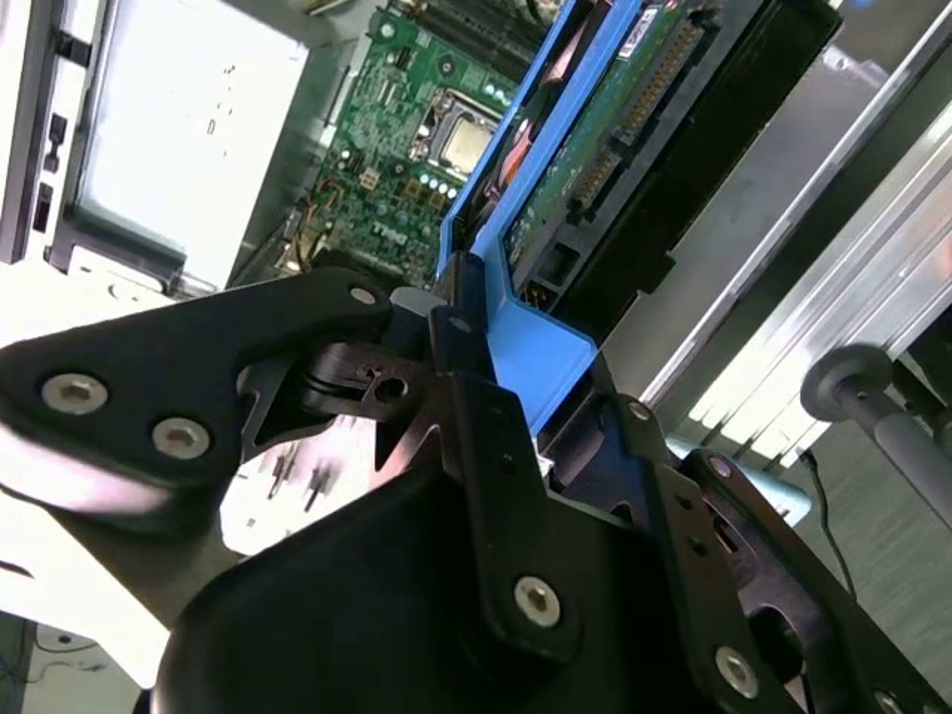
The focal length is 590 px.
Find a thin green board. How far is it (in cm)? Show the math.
Position in the image: (384, 214)
Edge pixels: (360, 258), (447, 46)
Apparent span = √((447 − 360)² + (258 − 46)²) = 229 px
True span ≈ 15.9 cm
Distance = focal length × true span / apparent span = 590 × 15.9 / 229 = 41.0 cm
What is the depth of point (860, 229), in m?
0.47
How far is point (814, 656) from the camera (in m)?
0.09
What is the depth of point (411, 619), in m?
0.06
